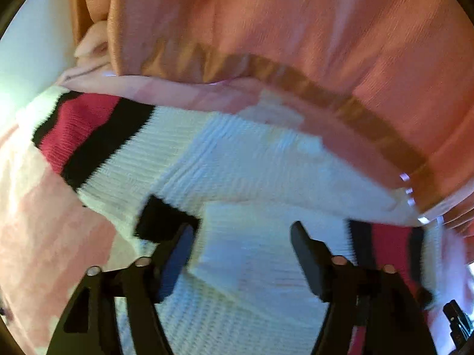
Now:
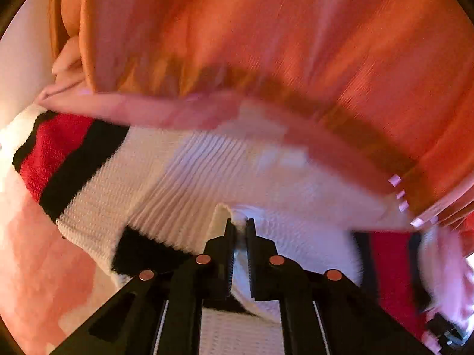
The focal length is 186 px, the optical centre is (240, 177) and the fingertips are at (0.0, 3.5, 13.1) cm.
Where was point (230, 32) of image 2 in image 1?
[255, 22]
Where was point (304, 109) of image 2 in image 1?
[321, 99]
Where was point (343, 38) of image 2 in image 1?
[359, 35]
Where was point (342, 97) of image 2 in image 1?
[357, 91]
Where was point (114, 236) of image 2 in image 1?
[138, 204]
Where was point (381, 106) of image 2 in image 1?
[394, 103]
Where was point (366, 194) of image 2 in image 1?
[377, 186]
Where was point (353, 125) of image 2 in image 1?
[367, 119]
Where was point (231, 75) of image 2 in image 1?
[254, 63]
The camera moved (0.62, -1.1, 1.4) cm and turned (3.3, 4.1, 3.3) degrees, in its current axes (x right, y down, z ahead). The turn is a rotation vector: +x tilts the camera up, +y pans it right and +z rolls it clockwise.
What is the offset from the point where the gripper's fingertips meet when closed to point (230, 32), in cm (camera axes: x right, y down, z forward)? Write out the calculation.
In image 1: (255, 22)
Lens distortion: too large to triangulate
Depth ≈ 16.2 cm
Right of the camera ≈ -1.1 cm
Down from the camera ≈ -16.2 cm
From the fingertips = (right, down, depth) − fingertips = (-1.1, -16.2, 16.2) − (0.0, 3.5, 13.1) = (-1.1, -19.7, 3.1) cm
Would closing now pinch that exact spot? no
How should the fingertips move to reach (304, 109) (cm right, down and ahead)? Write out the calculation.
In image 1: (321, 99)
Lens distortion: too large to triangulate
Depth ≈ 25.7 cm
Right of the camera ≈ 9.7 cm
Down from the camera ≈ -10.3 cm
From the fingertips = (right, down, depth) − fingertips = (9.7, -10.3, 25.7) − (0.0, 3.5, 13.1) = (9.7, -13.8, 12.6) cm
Would closing now pinch that exact spot? no
